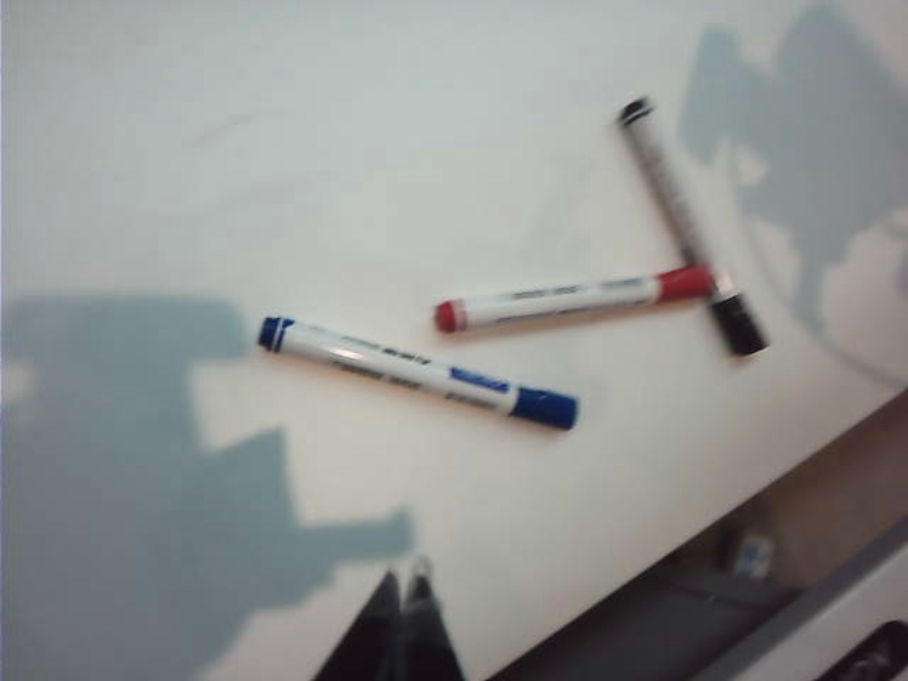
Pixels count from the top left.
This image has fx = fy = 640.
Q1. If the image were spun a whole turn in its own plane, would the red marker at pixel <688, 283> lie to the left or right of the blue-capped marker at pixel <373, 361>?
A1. right

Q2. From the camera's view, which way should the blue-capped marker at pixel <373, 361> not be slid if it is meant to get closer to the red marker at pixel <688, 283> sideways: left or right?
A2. left

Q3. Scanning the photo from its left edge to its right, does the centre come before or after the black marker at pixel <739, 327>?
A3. before

